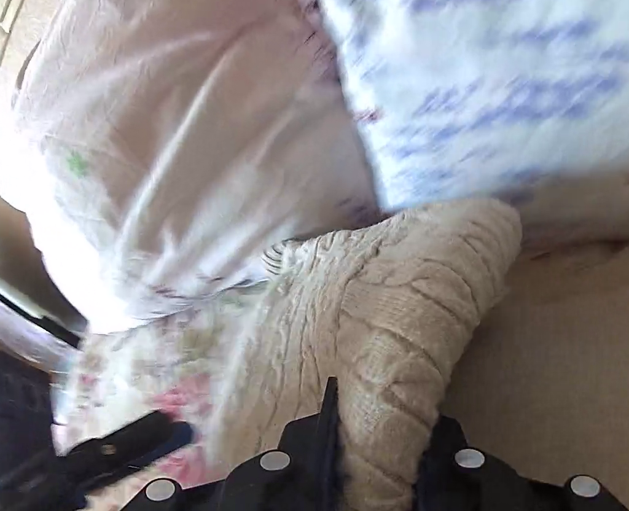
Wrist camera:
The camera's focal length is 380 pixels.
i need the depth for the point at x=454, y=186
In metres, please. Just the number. 0.182
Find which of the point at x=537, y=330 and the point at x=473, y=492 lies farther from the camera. point at x=537, y=330
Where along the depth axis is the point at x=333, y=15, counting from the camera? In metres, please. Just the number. 0.179
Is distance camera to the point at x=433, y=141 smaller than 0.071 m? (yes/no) No
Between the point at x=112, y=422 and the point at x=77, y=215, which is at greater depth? point at x=112, y=422
